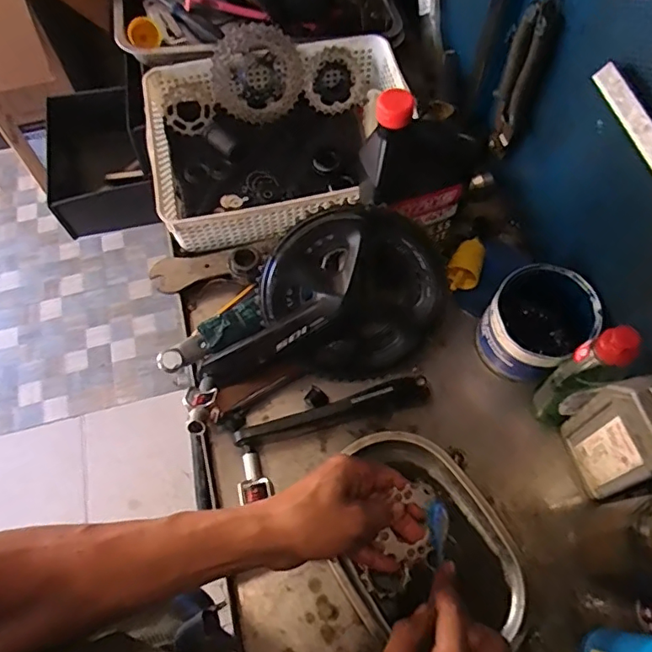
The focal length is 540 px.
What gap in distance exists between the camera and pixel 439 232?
584 mm

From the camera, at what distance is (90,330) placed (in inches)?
62.28

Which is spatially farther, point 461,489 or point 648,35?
point 461,489

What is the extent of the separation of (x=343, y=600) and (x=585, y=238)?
0.428 metres

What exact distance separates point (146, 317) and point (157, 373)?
0.196 meters

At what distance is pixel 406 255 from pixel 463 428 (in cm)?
19.8

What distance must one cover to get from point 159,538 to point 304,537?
0.339 feet

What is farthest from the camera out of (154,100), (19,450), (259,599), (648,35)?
(19,450)

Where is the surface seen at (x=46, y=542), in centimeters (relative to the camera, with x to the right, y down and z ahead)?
(-19.3, 15.0, 37.2)

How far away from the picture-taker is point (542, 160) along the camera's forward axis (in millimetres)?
599

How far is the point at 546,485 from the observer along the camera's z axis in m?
0.557

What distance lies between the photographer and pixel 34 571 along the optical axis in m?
0.360

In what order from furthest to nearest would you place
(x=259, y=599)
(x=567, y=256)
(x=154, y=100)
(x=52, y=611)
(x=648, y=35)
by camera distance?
(x=154, y=100) → (x=567, y=256) → (x=259, y=599) → (x=648, y=35) → (x=52, y=611)

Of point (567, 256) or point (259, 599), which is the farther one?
point (567, 256)

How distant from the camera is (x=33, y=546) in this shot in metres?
0.368

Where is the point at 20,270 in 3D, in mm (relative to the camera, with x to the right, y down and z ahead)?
(-959, -173, 1691)

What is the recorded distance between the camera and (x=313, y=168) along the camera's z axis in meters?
0.716

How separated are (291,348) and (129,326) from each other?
45.46 inches

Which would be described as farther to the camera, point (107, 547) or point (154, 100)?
point (154, 100)

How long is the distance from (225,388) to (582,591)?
0.398 metres

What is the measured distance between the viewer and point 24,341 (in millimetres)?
1574

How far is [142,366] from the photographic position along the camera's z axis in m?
1.531

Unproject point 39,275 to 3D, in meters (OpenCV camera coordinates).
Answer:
(-0.903, -0.160, 1.695)
